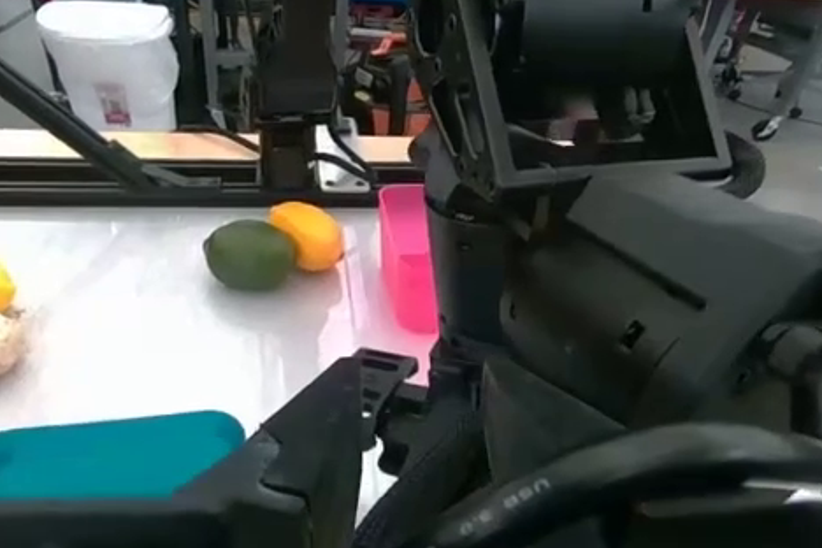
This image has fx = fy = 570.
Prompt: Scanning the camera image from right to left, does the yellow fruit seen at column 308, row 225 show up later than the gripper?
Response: Yes.

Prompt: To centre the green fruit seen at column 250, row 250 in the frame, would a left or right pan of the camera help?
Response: Left.

